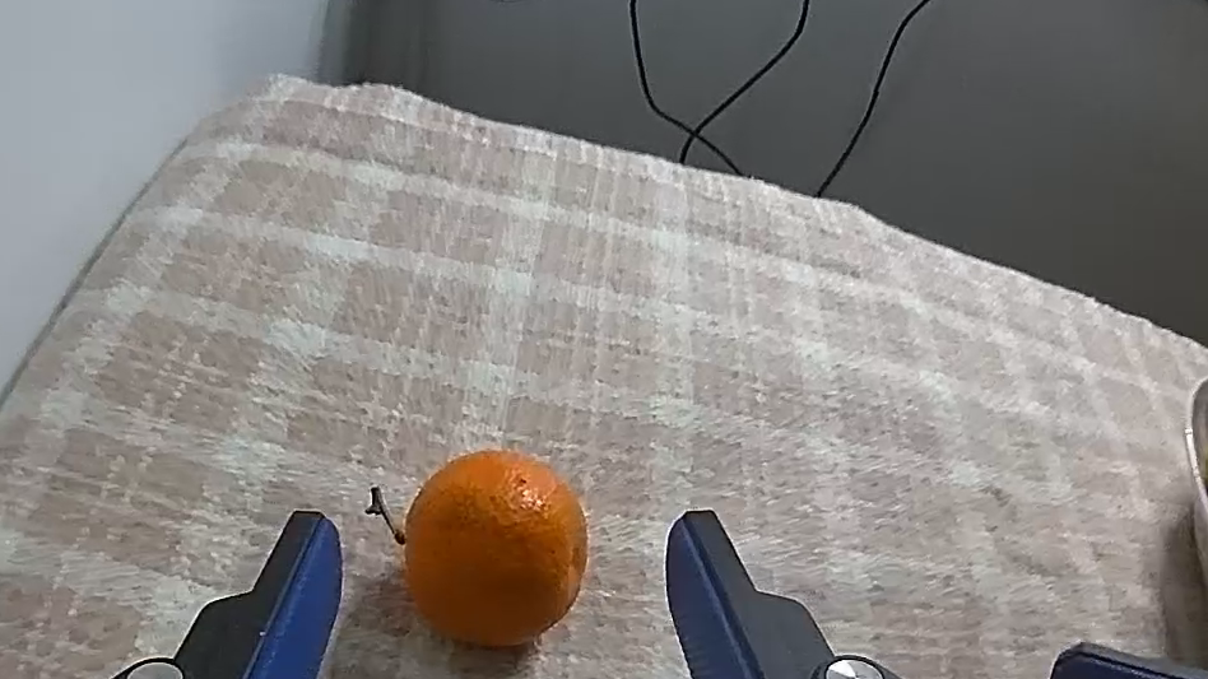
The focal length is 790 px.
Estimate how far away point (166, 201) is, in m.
0.23
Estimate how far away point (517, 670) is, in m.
0.14
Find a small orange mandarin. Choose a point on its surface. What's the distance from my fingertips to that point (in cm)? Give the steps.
Where the fingertips would meet: pixel (504, 531), depth ≈ 13.1 cm
Small orange mandarin: pixel (496, 548), depth ≈ 13.2 cm
Forward = object depth − fingertip depth = 13.2 − 13.1 = 0.1 cm
Right of the fingertips ≈ -0.1 cm
Down from the fingertips ≈ 0.4 cm
Straight-line distance = √(forward² + right² + down²) = √(0.1² + (-0.1)² + 0.4²) = 0.4 cm
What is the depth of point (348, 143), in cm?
26.1
